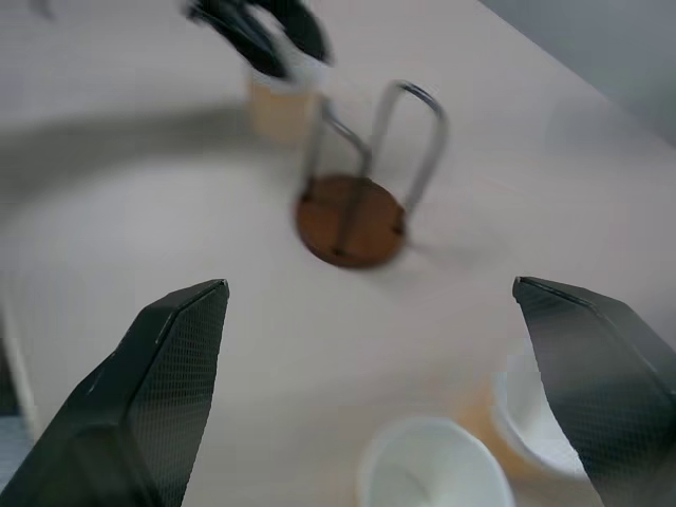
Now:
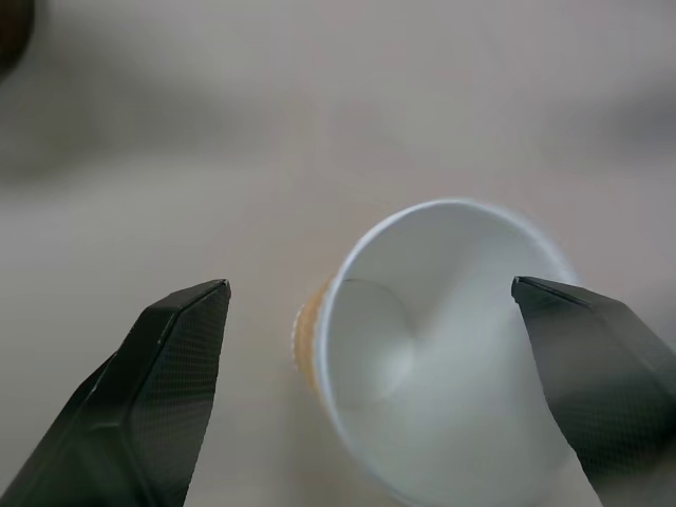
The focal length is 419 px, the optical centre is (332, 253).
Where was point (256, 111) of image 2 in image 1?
[399, 298]
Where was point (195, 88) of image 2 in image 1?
[366, 291]
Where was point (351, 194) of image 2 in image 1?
[461, 336]
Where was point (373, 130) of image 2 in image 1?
[462, 297]
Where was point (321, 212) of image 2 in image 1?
[448, 348]
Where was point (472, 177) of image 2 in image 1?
hidden
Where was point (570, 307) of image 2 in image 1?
on the gripper
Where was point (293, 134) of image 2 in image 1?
[421, 307]
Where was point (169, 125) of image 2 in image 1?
[359, 312]
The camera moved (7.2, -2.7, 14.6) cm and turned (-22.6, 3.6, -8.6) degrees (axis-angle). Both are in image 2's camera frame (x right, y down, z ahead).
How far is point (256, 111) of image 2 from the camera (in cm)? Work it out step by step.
Match in image 1: (399, 298)
Lens distortion: small
Without the rotation = (399, 298) rotated by (22.6, -3.6, 8.6) degrees = (379, 138)
Shift in x = 379 - 256 = 123 px
Pixels from centre = 379 - 332 = 47 px
Depth = (focal length × move right - pixels from centre × move ahead) / shift = (419 × 7.2 - 47 × 14.6) / 123 = (3016.8 - 686.2) / 123 = 2330.6 / 123 = 18.9 cm
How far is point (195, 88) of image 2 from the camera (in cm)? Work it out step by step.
Match in image 1: (366, 291)
Lens distortion: small
Without the rotation = (366, 291) rotated by (22.6, -3.6, 8.6) degrees = (347, 125)
Shift in x = 347 - 195 = 152 px
Pixels from centre = 347 - 332 = 15 px
Depth = (focal length × move right - pixels from centre × move ahead) / shift = (419 × 7.2 - 15 × 14.6) / 152 = (3016.8 - 219) / 152 = 2797.8 / 152 = 18.4 cm
